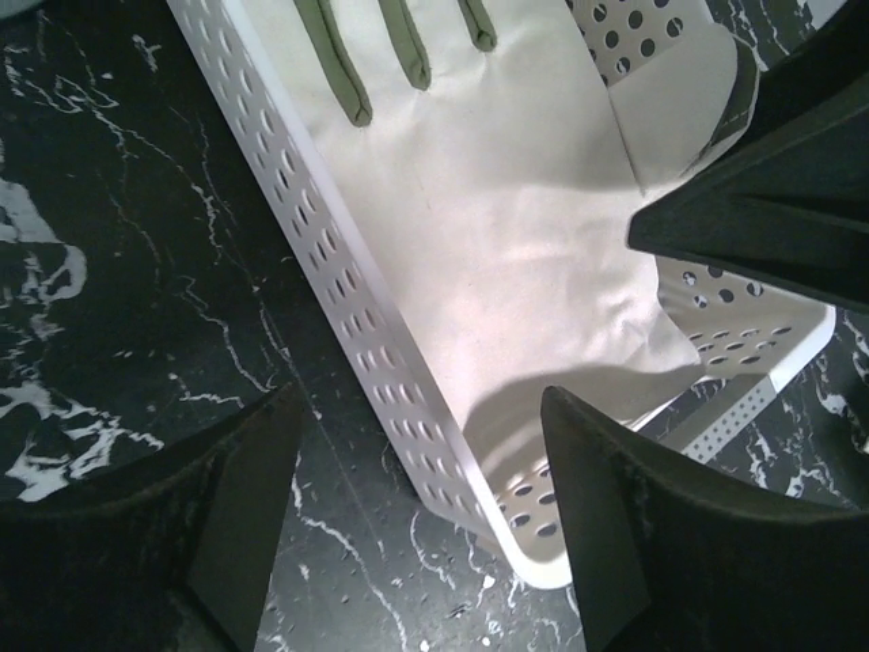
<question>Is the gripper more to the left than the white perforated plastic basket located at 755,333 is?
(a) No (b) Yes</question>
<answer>b</answer>
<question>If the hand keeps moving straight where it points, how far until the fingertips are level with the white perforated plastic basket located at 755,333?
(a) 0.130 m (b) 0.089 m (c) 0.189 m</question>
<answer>b</answer>
